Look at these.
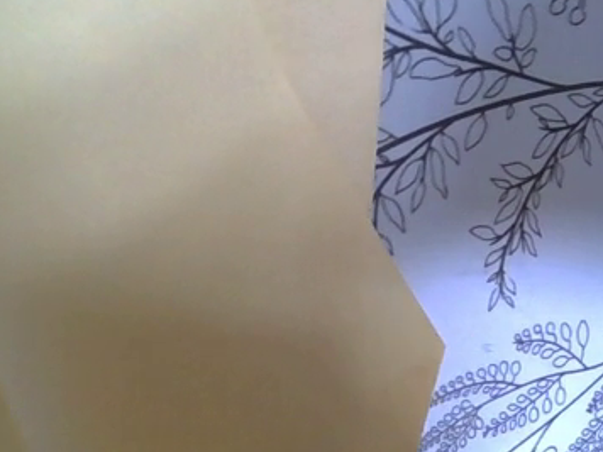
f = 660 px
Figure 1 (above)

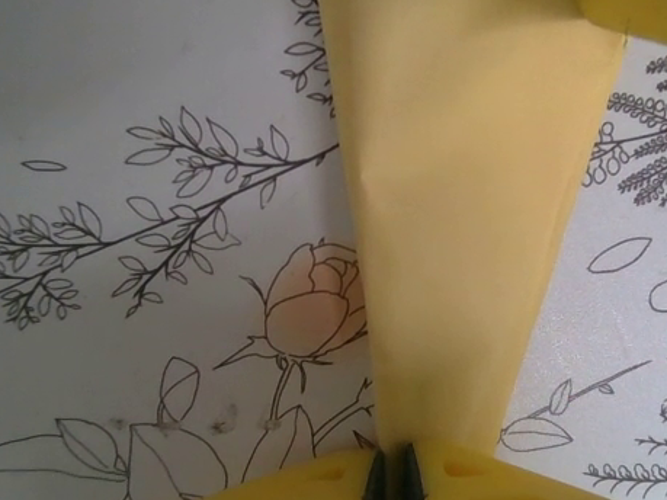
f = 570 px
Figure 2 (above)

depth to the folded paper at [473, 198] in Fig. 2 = 0.084 metres
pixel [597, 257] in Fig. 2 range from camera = 0.088 metres
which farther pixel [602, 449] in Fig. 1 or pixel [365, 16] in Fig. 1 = Pixel [602, 449] in Fig. 1
